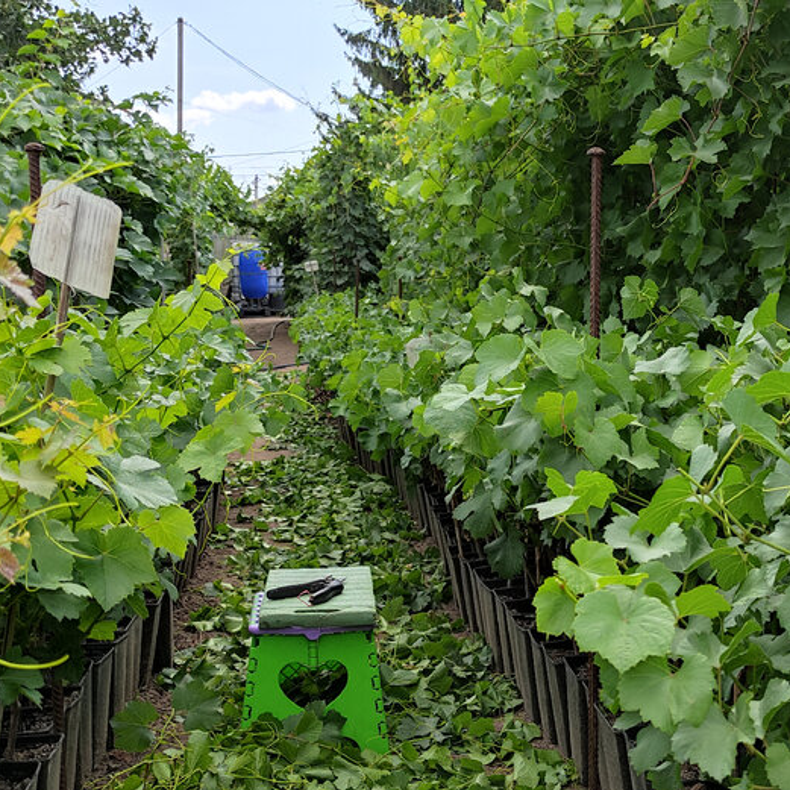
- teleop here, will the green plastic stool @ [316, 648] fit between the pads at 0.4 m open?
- yes
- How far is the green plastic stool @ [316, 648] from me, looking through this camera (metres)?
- 2.48 m
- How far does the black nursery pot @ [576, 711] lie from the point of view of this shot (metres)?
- 2.26 m
